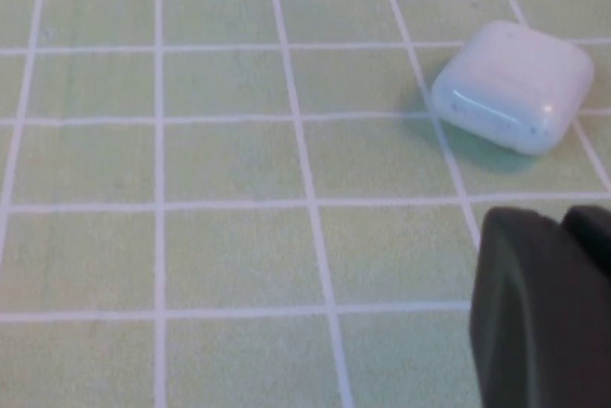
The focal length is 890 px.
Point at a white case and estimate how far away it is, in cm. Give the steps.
Position in the image: (513, 87)
Edge pixels: (452, 58), (576, 111)
Apparent span = √((576 − 452)² + (111 − 58)²) = 135 px
Real span ≈ 4.3 cm
Distance = focal length × real span / apparent span = 890 × 4.3 / 135 = 28.3 cm
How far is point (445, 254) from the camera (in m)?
0.267
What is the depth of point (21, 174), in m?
0.289
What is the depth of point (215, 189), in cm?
28.5
